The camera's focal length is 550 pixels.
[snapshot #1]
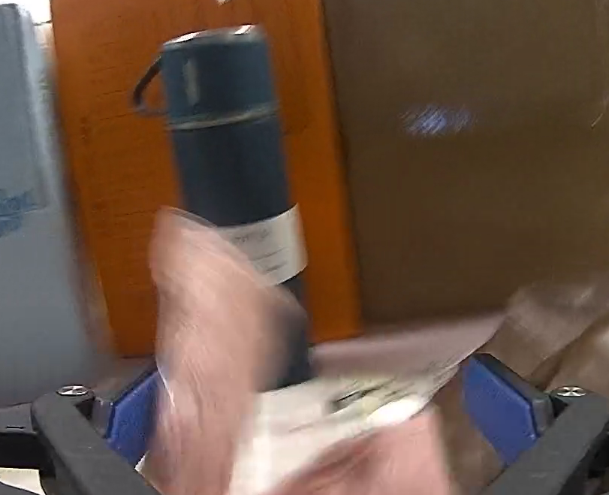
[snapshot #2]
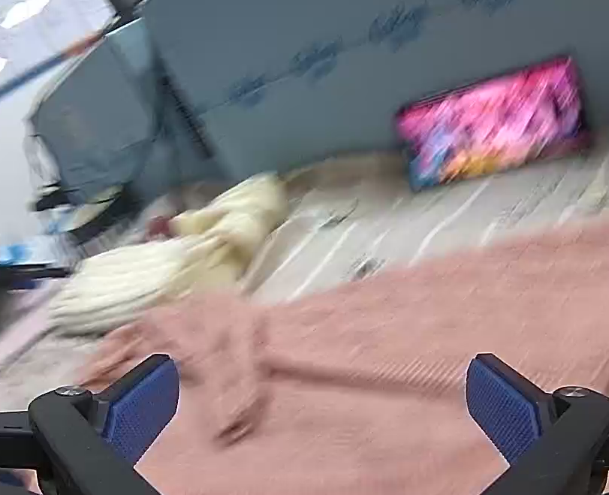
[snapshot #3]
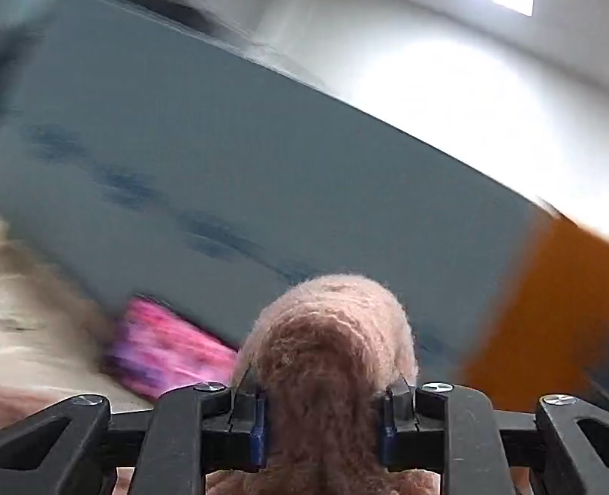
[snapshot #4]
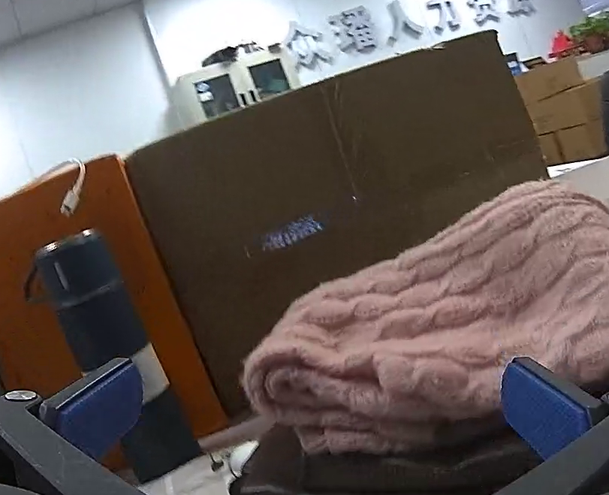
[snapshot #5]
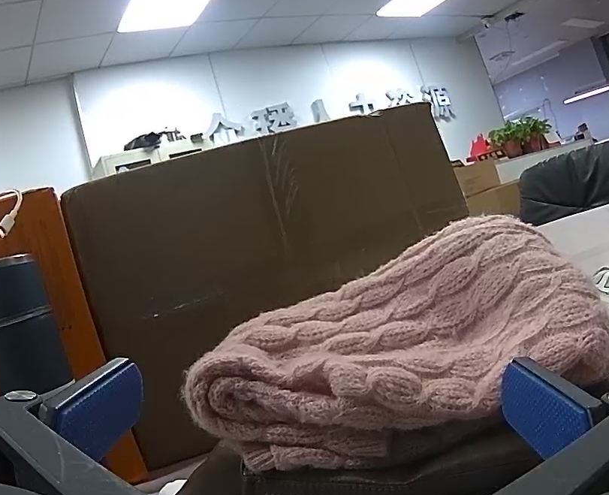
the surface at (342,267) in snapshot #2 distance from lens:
42cm
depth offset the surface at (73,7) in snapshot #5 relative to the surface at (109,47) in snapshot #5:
-74cm
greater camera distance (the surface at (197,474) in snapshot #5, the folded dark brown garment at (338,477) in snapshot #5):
the surface at (197,474) in snapshot #5
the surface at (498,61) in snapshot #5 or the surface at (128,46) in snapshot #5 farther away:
the surface at (498,61) in snapshot #5
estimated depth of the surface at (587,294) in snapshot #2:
24cm
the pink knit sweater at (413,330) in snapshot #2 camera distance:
29cm
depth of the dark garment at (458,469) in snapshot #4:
24cm
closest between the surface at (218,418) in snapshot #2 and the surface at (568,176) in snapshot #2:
the surface at (218,418) in snapshot #2
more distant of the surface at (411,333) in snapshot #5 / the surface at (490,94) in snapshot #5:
the surface at (490,94) in snapshot #5
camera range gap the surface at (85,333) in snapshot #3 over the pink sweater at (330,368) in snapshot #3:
33cm
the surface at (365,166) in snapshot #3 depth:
41cm
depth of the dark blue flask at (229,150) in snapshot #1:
29cm
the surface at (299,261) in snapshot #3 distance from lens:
42cm
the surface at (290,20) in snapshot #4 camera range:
415cm
